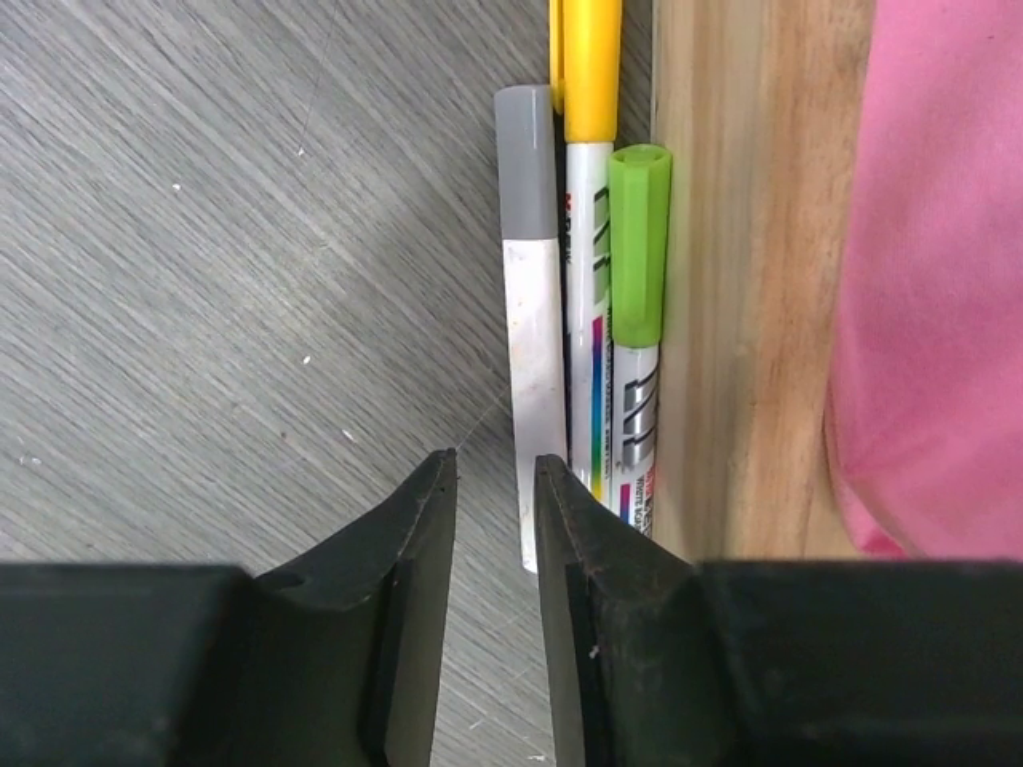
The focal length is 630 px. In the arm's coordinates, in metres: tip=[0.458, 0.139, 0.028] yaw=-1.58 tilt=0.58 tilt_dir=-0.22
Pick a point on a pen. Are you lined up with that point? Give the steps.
Pen: at (528, 182)
Going straight down, the gripper lands at: (487, 446)
Gap right in the picture ≈ 0.006 m
Gap up in the picture ≈ 0.064 m
Picture right, in the arm's axes = (cos(yaw), sin(yaw)) = (cos(-1.58), sin(-1.58)) = (-0.009, -1.000)
Picture up, in the arm's axes = (-sin(yaw), cos(yaw)) = (1.000, -0.009)
Move = gap right * picture right + gap up * picture up = 0.006 * (-0.009, -1.000) + 0.064 * (1.000, -0.009) = (0.064, -0.007) m
New position = tip + move = (0.458, 0.139) + (0.064, -0.007) = (0.522, 0.132) m
Distance to move = sqrt(0.064^2 + (-0.007)^2) = 0.064 m
Lined up (within 0.02 m)? 0.064 >= 0.02, so no
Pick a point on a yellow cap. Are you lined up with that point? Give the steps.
Yellow cap: at (584, 24)
Going straight down, the gripper lands at: (487, 446)
Gap right in the picture ≈ 0.017 m
Gap up in the picture ≈ 0.094 m
Picture right, in the arm's axes = (cos(yaw), sin(yaw)) = (cos(-1.58), sin(-1.58)) = (-0.009, -1.000)
Picture up, in the arm's axes = (-sin(yaw), cos(yaw)) = (1.000, -0.009)
Move = gap right * picture right + gap up * picture up = 0.017 * (-0.009, -1.000) + 0.094 * (1.000, -0.009) = (0.094, -0.018) m
New position = tip + move = (0.458, 0.139) + (0.094, -0.018) = (0.552, 0.121) m
Distance to move = sqrt(0.094^2 + (-0.018)^2) = 0.096 m
Lined up (within 0.02 m)? 0.096 >= 0.02, so no
